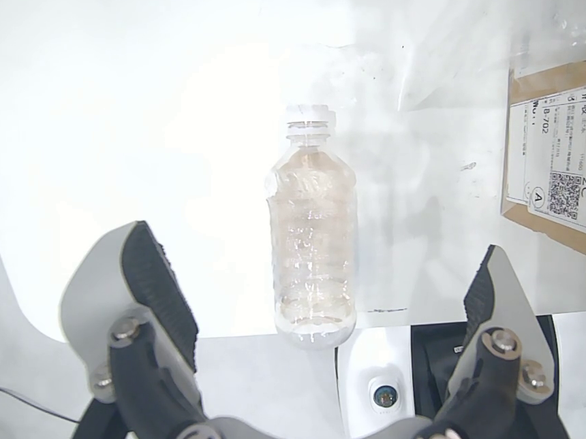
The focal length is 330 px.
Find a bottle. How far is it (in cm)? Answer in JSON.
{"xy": [311, 185], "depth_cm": 23.6}
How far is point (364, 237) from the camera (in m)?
0.29
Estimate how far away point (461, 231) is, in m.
0.29
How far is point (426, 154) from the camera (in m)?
0.27
